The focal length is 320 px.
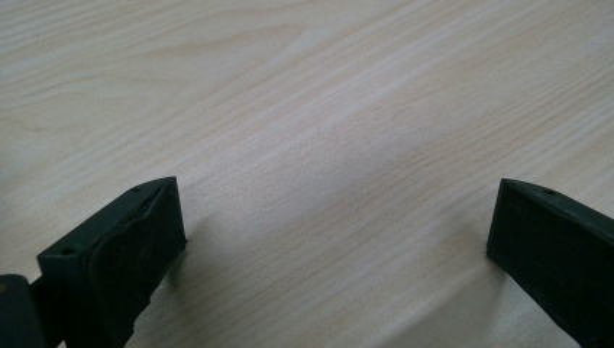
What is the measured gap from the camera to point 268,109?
4.73 inches

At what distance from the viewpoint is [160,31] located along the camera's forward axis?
5.45 inches

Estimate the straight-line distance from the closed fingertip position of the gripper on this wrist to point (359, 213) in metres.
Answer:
0.014

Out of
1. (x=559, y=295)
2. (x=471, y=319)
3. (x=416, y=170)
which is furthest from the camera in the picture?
(x=416, y=170)

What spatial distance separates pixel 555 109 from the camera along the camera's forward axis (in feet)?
0.395

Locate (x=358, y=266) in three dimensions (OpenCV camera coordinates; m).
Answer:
(0.016, 0.028, 0.095)

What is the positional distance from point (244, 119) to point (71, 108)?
68mm

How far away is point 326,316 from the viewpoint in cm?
8.9

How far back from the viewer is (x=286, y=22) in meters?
0.141

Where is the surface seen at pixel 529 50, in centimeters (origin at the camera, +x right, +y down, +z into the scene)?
(9.5, -5.3, 13.3)

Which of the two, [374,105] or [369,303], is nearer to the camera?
[369,303]

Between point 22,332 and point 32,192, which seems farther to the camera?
point 32,192

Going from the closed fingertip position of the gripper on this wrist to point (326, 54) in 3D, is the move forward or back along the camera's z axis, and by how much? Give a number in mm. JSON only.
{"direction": "forward", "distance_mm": 19}

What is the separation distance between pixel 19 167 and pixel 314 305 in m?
0.113

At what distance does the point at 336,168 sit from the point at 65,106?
10.7cm

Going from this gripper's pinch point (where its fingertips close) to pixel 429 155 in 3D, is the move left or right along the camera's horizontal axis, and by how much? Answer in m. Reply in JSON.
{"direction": "right", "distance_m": 0.034}

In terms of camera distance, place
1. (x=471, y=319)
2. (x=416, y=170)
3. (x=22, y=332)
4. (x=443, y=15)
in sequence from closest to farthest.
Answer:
(x=22, y=332)
(x=471, y=319)
(x=416, y=170)
(x=443, y=15)

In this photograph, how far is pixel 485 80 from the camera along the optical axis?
4.97 inches

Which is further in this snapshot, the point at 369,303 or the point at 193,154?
the point at 193,154

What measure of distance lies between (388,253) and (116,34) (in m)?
0.145

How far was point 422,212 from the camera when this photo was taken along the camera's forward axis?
103 mm

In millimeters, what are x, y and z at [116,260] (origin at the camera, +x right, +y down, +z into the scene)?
(-37, 17, 61)

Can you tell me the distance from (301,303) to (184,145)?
6.8cm

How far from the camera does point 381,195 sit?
10.5cm

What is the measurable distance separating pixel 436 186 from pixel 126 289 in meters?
0.094

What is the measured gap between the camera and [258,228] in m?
0.100

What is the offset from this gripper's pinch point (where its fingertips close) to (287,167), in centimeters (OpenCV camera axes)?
(-1.6, -1.0, -0.4)
